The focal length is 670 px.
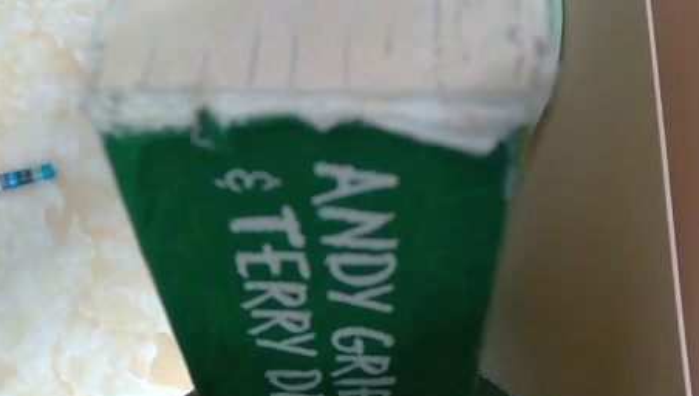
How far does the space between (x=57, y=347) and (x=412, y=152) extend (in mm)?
396

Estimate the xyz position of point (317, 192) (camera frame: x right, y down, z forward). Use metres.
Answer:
(-0.002, 0.000, 0.049)

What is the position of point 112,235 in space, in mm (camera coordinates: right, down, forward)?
(-145, 24, 415)

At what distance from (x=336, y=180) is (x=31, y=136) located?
43.3 cm

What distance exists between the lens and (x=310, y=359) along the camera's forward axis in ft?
0.205

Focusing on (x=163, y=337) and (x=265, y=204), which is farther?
(x=163, y=337)

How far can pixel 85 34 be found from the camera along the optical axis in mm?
458

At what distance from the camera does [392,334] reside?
0.060 m

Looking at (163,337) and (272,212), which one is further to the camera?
(163,337)

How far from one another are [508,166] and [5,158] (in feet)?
1.443

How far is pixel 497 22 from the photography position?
0.045 metres

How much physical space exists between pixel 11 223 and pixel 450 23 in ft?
1.385

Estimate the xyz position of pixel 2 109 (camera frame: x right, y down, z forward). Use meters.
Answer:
(-0.220, -0.056, 0.434)

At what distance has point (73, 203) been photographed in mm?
419

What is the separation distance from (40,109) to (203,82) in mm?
437

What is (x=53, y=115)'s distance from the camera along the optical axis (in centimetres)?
43.6

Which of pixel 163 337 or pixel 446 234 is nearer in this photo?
pixel 446 234

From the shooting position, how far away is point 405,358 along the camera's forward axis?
62 mm

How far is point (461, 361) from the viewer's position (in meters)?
0.062

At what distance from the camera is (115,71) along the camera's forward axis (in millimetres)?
46

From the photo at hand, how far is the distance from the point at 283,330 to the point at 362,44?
0.027m
